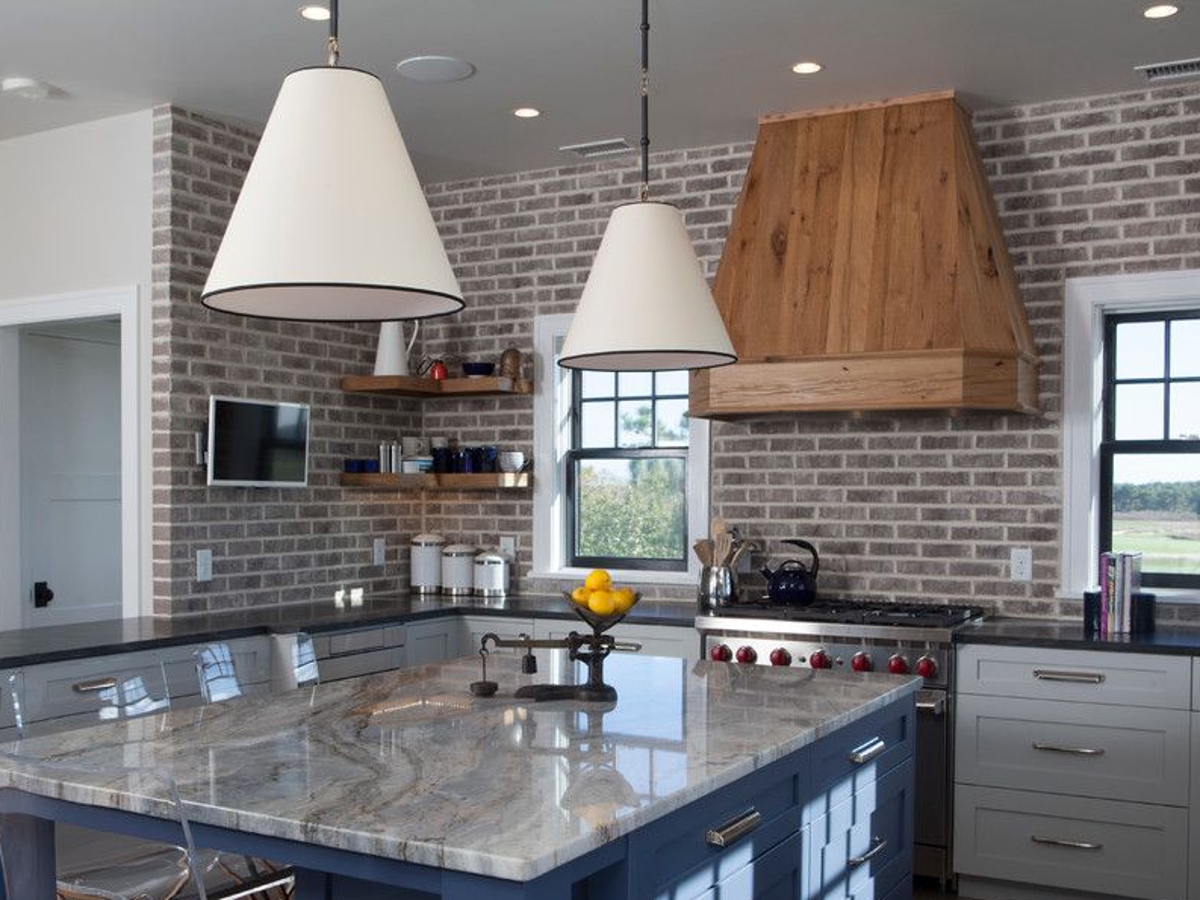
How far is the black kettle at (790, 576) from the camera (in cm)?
510.9
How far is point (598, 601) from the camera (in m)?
3.03
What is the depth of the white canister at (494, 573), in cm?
602.0
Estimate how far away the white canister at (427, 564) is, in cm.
618.0
